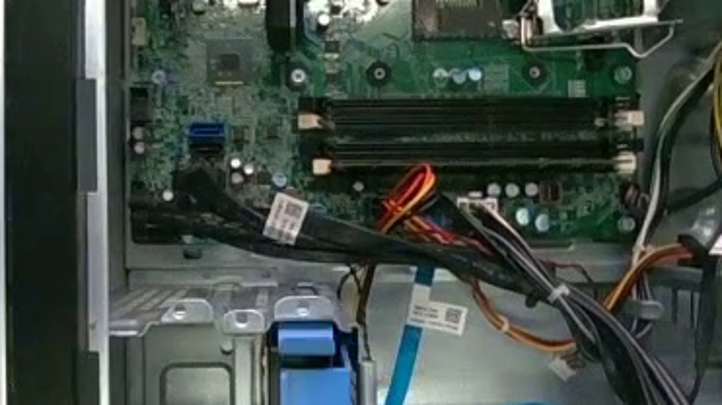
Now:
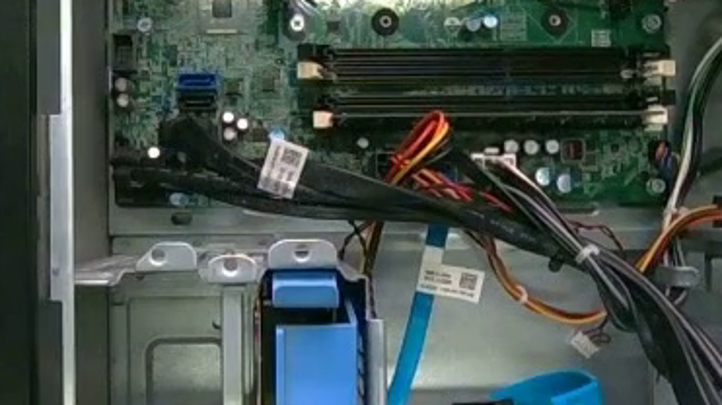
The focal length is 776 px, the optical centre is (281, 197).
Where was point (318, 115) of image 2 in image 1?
[317, 163]
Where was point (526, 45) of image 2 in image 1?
[508, 95]
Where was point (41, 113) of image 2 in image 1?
[81, 191]
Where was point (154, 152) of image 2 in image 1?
[168, 195]
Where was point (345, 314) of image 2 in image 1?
[340, 359]
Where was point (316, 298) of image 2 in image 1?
[315, 348]
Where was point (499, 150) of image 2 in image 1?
[482, 194]
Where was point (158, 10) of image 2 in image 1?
[171, 63]
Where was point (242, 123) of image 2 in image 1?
[248, 168]
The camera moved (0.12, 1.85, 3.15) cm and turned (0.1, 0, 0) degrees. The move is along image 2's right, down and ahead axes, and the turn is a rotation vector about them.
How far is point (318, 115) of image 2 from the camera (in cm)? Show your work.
Match in image 1: (317, 163)
Lens distortion: small
Without the rotation = (317, 163) rotated by (-0.1, 0, 0) degrees = (317, 164)
Parallax in y = 164 - 115 = 49 px
Pixels from centre = 164 - 197 = -33 px
Depth = (focal length · move down - pixels from centre · move ahead) / parallax = (776 · 1.85 - (-33) · 3.15) / 49 = (1435.6 - (-103.95)) / 49 = 1539.55 / 49 = 31.4 cm
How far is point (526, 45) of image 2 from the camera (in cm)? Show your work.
Match in image 1: (508, 95)
Lens distortion: small
Without the rotation = (508, 95) rotated by (-0.1, 0, 0) degrees = (508, 96)
Parallax in y = 96 - 45 = 51 px
Pixels from centre = 96 - 197 = -101 px
Depth = (focal length · move down - pixels from centre · move ahead) / parallax = (776 · 1.85 - (-101) · 3.15) / 51 = (1435.6 - (-318.15)) / 51 = 1753.75 / 51 = 34.4 cm
